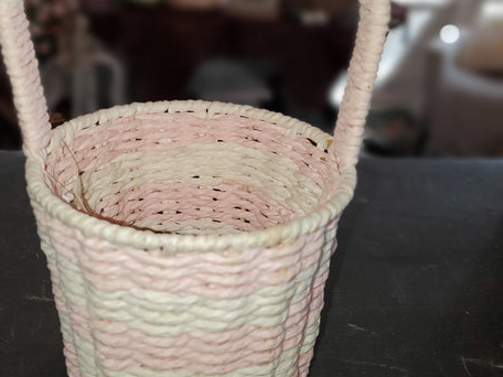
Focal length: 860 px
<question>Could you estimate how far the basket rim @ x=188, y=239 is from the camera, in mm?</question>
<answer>roughly 435 mm</answer>
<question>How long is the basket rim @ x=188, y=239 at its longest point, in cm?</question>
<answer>roughly 17.1 cm</answer>
